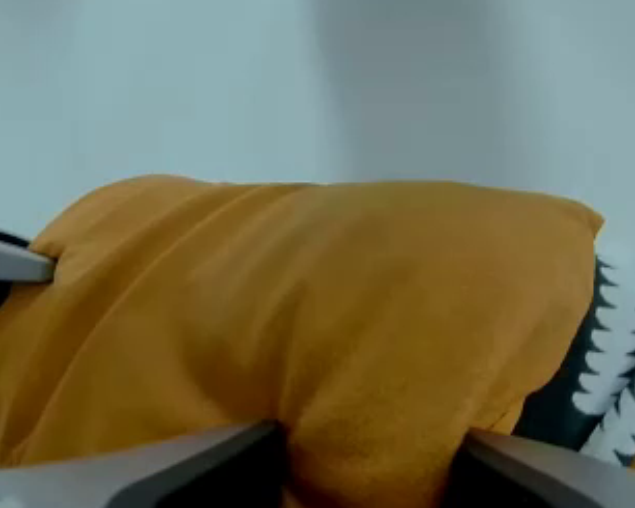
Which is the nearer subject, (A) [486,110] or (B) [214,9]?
(A) [486,110]

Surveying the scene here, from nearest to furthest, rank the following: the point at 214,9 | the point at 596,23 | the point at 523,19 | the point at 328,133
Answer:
the point at 596,23 < the point at 523,19 < the point at 328,133 < the point at 214,9

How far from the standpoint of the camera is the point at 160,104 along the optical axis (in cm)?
60.5

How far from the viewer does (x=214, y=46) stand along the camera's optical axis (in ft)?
1.477

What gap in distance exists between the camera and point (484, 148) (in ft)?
0.859

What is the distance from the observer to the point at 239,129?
0.468m

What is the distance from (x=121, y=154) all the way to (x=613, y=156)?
1.029 meters

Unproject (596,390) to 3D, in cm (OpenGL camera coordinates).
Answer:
(21.8, -10.7, -17.6)

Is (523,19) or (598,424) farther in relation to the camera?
(523,19)

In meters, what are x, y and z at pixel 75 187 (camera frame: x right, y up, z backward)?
(-0.874, 0.245, -1.010)

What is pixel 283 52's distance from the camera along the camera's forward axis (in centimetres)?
37.3

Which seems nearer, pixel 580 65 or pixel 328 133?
pixel 580 65

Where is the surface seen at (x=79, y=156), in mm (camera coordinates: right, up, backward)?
(-846, 349, -986)

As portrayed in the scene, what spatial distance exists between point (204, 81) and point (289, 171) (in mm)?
240

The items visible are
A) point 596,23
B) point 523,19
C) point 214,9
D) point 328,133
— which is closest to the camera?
point 596,23

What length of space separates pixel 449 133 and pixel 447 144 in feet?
0.034

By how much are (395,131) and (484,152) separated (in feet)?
0.316

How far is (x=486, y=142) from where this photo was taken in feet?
0.849

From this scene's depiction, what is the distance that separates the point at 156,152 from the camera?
668 mm

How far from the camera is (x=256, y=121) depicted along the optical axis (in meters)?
0.439

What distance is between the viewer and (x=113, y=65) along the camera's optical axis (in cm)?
73.2

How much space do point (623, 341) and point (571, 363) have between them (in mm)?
47

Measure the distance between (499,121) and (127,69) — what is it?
83.9 centimetres
